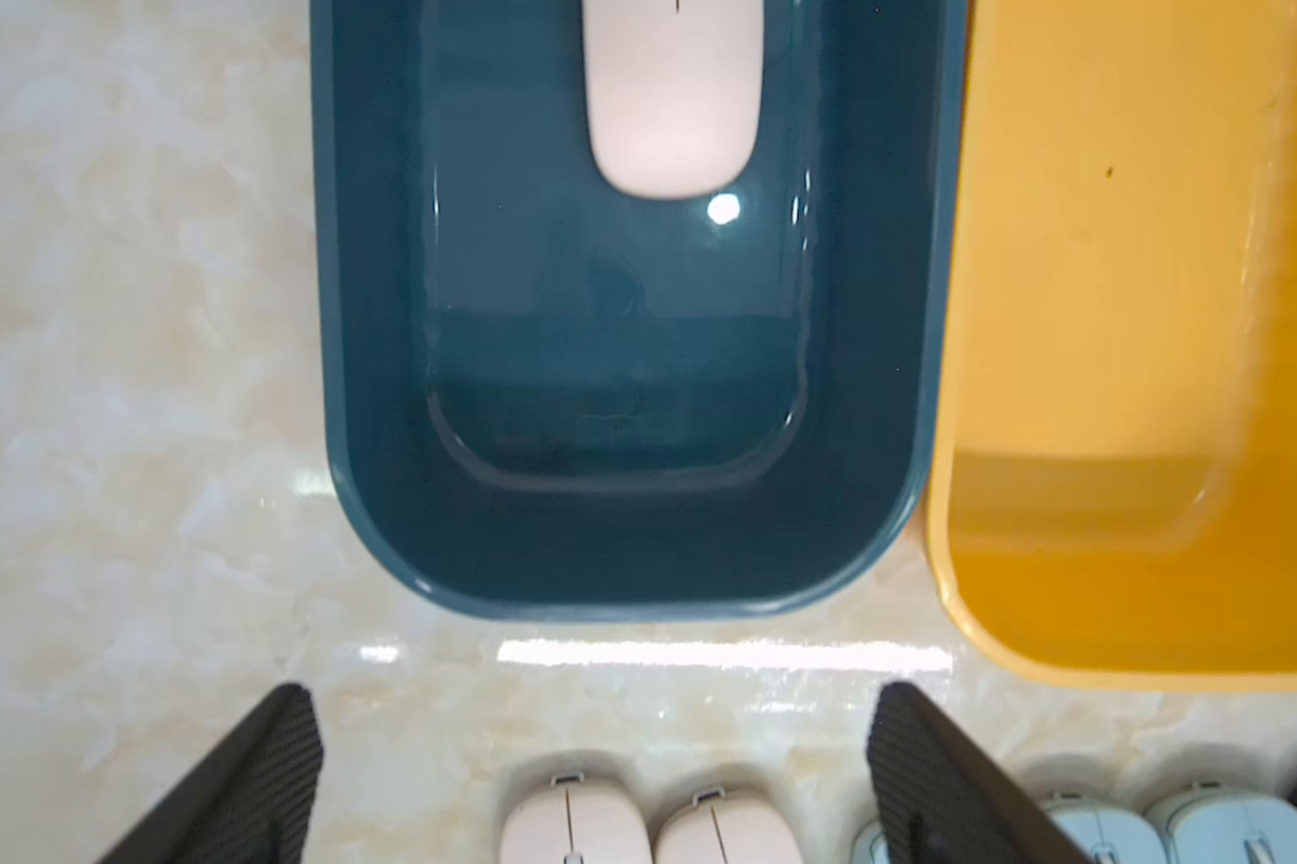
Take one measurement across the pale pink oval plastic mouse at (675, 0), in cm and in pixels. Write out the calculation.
Real size: about 5.4 cm
Edges: (583, 2), (762, 0)
Size in the image = sqrt((762 - 583)^2 + (2 - 0)^2) = 179 px
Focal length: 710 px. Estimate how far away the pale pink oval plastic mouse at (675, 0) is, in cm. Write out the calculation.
Depth = focal length * real size / size in the image = 710 * 5.4 / 179 = 21.4 cm
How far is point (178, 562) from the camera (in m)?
0.253
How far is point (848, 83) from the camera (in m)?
0.227
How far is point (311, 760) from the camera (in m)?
0.094
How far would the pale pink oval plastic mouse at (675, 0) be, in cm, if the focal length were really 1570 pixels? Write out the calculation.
Depth = focal length * real size / size in the image = 1570 * 5.4 / 179 = 47.4 cm
